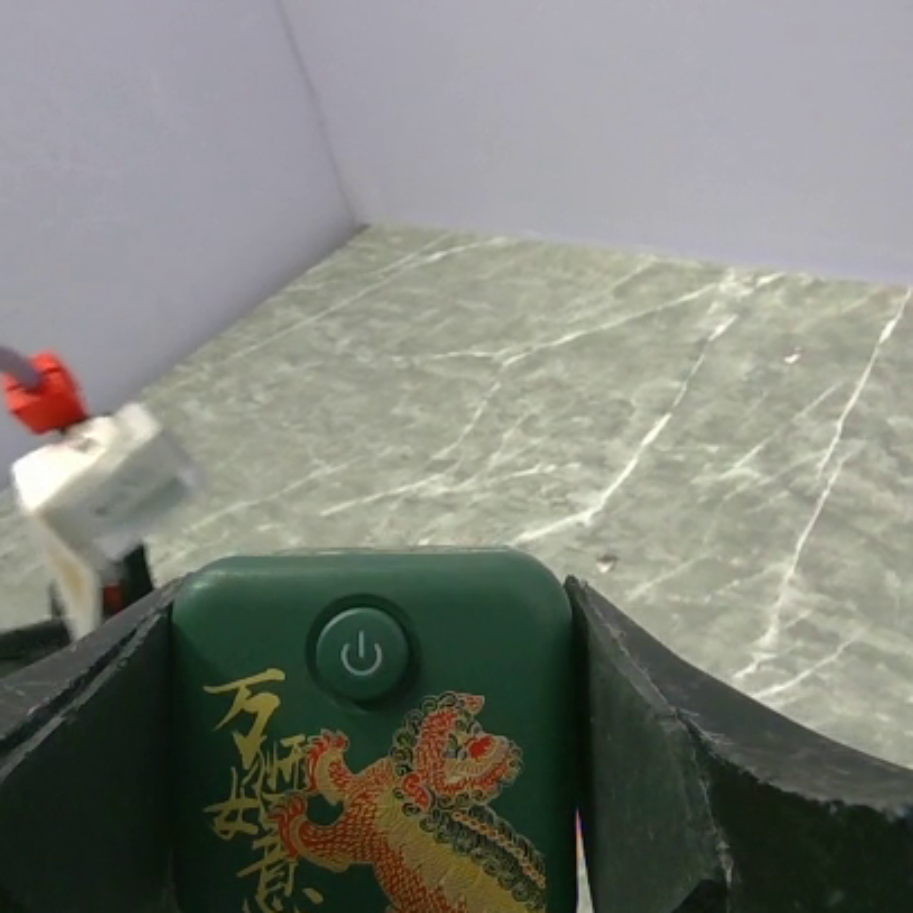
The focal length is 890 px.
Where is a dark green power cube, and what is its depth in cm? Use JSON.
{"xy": [375, 779], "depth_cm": 11.7}
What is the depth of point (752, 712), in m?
0.091
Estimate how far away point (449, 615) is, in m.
0.120
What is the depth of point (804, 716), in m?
0.367
